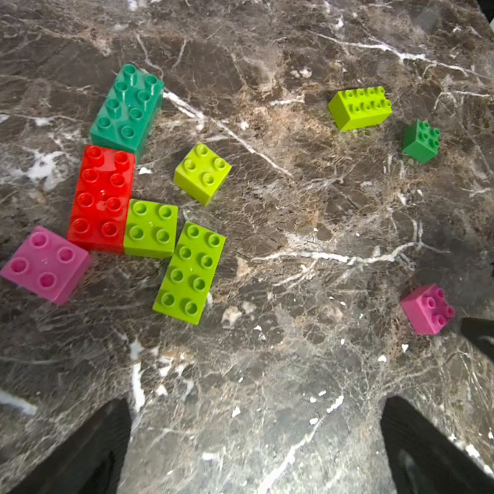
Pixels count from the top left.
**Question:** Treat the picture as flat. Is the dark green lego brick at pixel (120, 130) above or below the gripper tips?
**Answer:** Above

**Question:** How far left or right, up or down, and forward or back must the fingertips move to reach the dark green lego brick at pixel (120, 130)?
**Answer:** Left: 9.2cm / up: 6.6cm / forward: 15.2cm

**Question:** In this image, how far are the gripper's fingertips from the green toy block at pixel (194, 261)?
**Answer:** About 12.2cm

